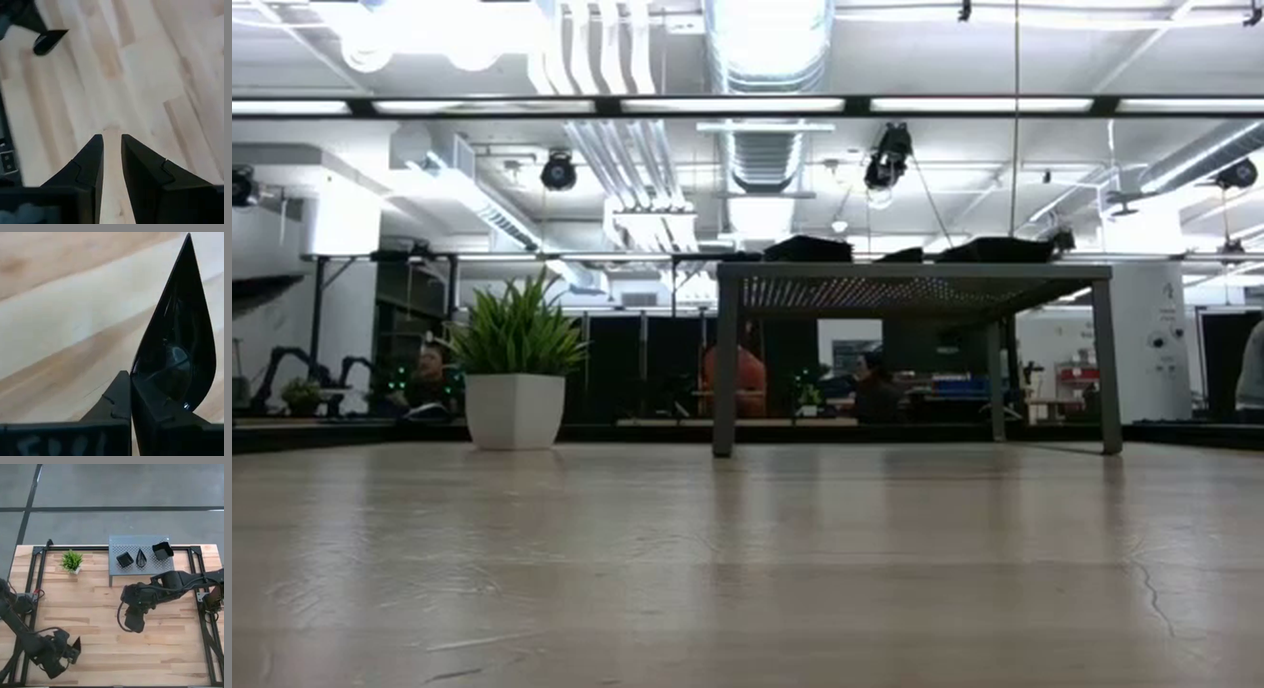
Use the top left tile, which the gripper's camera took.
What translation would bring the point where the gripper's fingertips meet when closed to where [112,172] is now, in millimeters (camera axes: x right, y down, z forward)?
(-2, 94, 269)

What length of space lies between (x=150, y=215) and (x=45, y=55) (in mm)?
423

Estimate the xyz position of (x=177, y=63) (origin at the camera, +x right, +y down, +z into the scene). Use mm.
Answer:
(118, -88, 375)

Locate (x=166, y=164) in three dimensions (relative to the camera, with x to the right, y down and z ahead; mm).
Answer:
(19, 19, 74)

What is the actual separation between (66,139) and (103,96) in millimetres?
114

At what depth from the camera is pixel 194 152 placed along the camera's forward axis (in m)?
0.355

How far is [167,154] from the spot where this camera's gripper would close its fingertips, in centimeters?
27.6

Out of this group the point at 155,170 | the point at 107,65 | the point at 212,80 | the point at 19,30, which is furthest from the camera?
the point at 19,30

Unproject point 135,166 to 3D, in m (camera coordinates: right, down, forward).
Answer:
(0.009, 0.023, 0.084)

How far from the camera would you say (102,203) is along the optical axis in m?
0.376

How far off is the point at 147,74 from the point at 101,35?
0.126 meters

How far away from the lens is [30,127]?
1.379 feet

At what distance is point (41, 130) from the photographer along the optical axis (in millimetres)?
415

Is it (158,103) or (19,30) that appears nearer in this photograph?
(158,103)

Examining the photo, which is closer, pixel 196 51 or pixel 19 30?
pixel 196 51

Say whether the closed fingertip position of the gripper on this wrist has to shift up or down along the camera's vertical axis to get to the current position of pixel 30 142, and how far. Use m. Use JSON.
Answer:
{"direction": "down", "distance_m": 0.047}

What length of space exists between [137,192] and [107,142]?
0.303m

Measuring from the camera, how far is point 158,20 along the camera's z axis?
0.389m

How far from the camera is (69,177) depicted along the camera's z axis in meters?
0.062

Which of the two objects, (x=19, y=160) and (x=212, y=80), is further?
(x=19, y=160)

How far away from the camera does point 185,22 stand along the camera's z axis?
37.9 cm

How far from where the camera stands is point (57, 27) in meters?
0.431

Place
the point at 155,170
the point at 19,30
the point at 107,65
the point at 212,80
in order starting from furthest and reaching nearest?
the point at 19,30
the point at 107,65
the point at 212,80
the point at 155,170

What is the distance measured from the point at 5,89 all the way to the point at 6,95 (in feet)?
0.044

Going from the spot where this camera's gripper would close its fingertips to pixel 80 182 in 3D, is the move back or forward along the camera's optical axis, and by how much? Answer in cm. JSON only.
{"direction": "back", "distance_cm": 5.0}

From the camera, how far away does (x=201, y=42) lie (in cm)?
37.0

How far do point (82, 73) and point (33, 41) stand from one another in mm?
146
